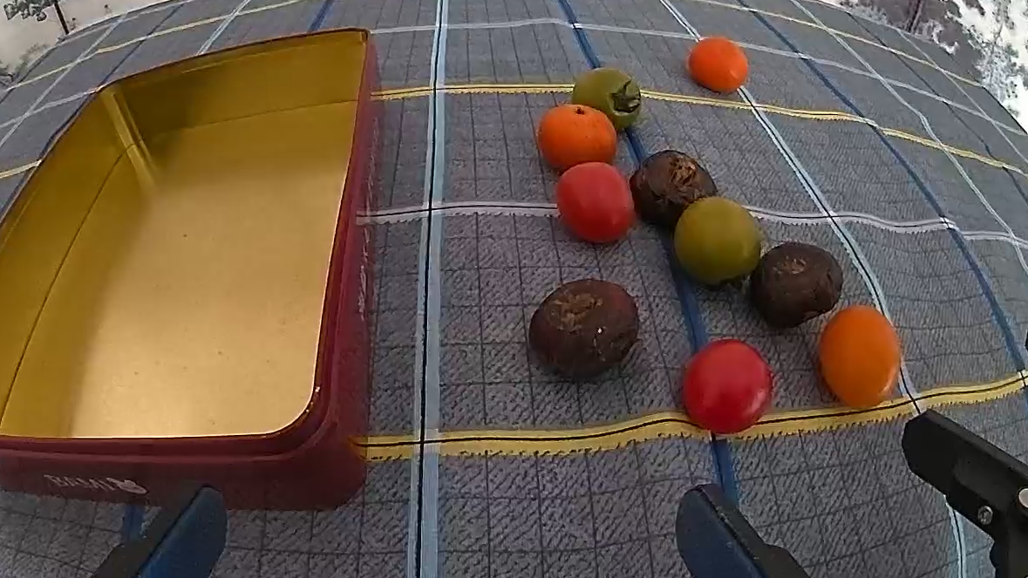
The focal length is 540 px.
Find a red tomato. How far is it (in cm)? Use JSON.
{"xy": [595, 197], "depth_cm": 20.0}
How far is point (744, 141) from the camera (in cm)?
26.3
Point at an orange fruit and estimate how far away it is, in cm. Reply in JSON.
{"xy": [861, 355], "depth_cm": 15.1}
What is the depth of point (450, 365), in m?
0.186
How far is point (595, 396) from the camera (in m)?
0.176
